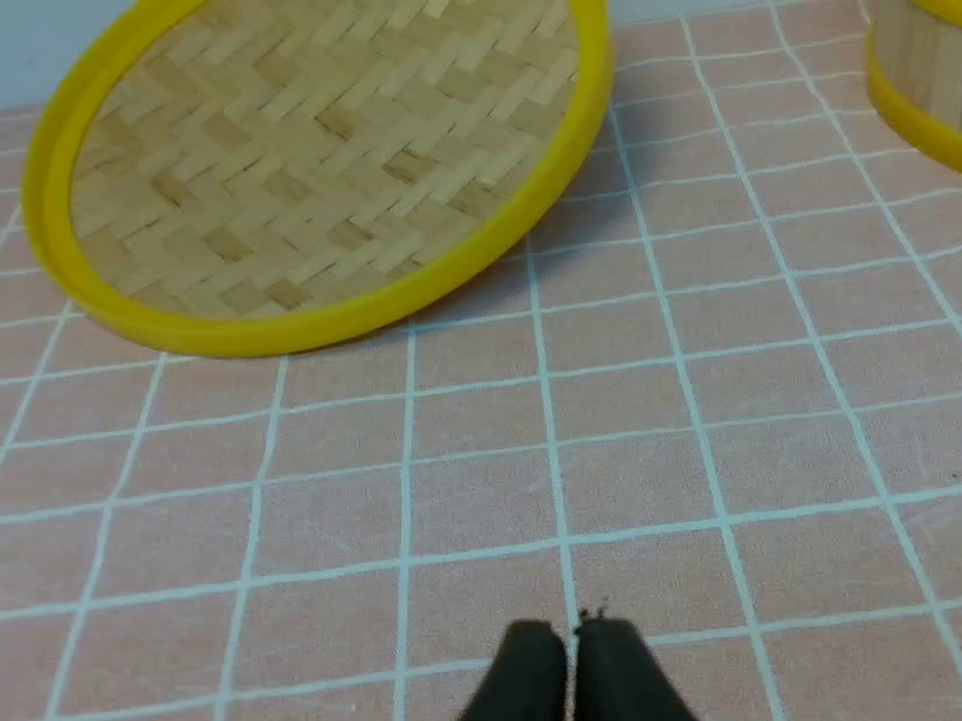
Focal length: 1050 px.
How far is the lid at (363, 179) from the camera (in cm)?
43.2
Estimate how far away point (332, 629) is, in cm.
28.7
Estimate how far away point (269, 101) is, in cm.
44.3
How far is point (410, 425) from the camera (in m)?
0.343
